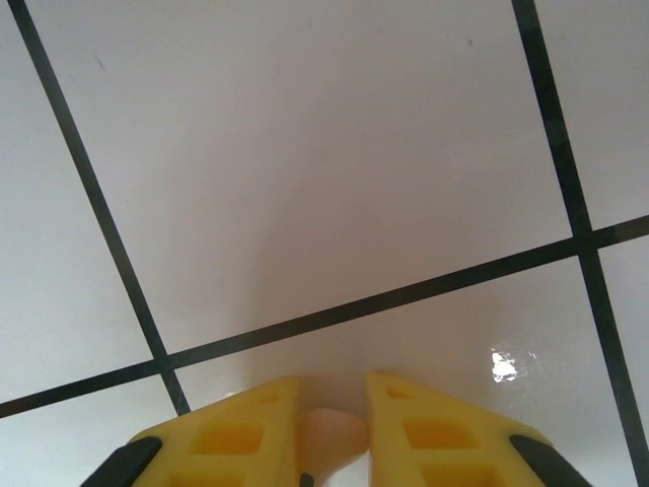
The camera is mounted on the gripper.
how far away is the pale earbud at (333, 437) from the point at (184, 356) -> Going straight from the point at (184, 356) to the pale earbud at (333, 437) covers 4.1 cm.
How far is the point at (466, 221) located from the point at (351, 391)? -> A string stretched from the point at (466, 221) to the point at (351, 391) would measure 4.7 cm.
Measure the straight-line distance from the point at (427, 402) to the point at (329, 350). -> From the point at (427, 402) to the point at (329, 350) it is 2.6 cm.
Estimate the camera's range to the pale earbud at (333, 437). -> As far as I can tell, the pale earbud at (333, 437) is 9.2 cm from the camera.
